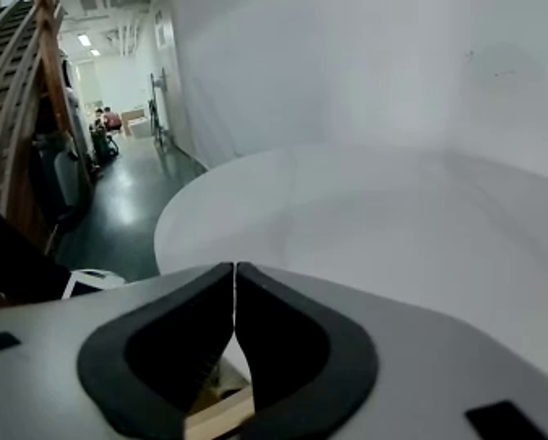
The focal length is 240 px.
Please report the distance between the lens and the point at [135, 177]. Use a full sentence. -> In this image, the depth of the point at [135, 177] is roughly 2.213 meters.
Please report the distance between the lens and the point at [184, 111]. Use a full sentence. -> In this image, the depth of the point at [184, 111] is roughly 2.025 meters.
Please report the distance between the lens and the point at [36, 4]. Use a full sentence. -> In this image, the depth of the point at [36, 4] is roughly 0.837 meters.
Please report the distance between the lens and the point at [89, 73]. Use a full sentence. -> In this image, the depth of the point at [89, 73] is roughly 2.612 meters.
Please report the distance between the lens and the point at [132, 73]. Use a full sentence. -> In this image, the depth of the point at [132, 73] is roughly 2.909 meters.
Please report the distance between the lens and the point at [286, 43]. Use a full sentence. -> In this image, the depth of the point at [286, 43] is roughly 0.655 meters.
